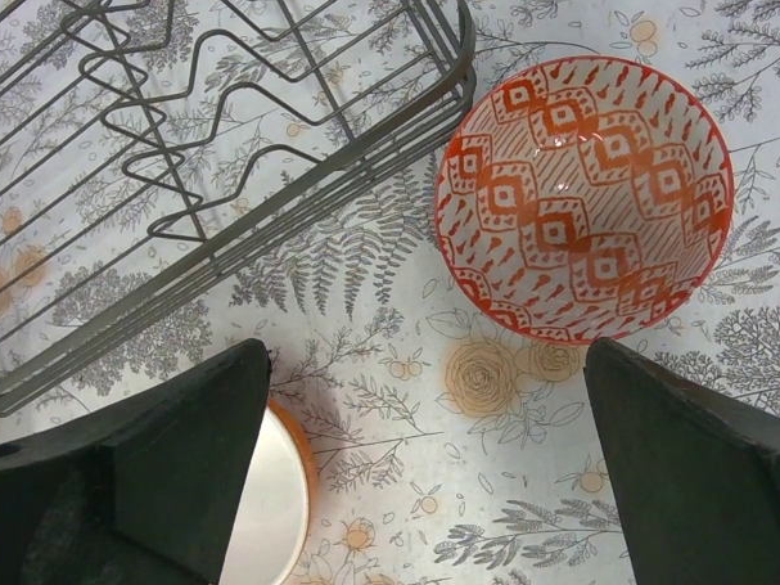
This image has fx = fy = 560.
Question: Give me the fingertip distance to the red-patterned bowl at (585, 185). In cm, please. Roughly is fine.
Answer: 16 centimeters

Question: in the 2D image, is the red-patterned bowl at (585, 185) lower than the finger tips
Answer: no

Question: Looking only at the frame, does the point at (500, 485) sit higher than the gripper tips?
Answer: no

